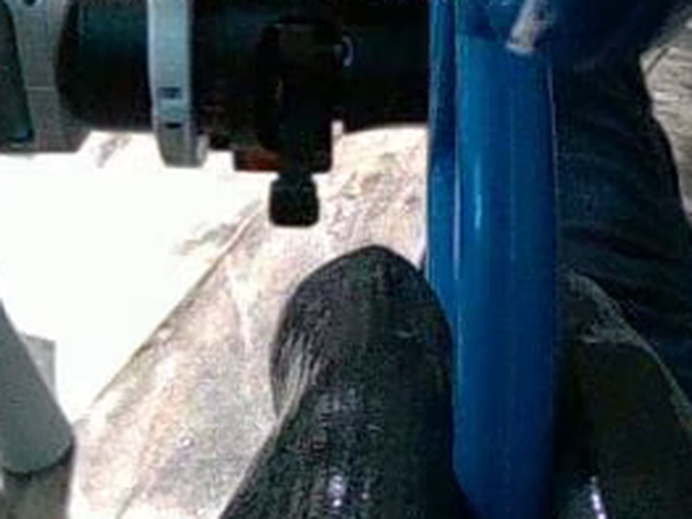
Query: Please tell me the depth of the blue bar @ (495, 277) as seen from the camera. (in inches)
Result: 2.5
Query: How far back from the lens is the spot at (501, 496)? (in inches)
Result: 2.5
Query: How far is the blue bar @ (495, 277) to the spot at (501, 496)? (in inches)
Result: 0.5
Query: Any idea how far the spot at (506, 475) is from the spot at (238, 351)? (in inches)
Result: 45.5
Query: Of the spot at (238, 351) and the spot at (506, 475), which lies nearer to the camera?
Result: spot at (506, 475)
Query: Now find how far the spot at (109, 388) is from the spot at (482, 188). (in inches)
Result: 45.7
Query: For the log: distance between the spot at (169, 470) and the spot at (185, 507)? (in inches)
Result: 1.9
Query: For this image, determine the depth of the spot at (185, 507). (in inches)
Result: 42.5
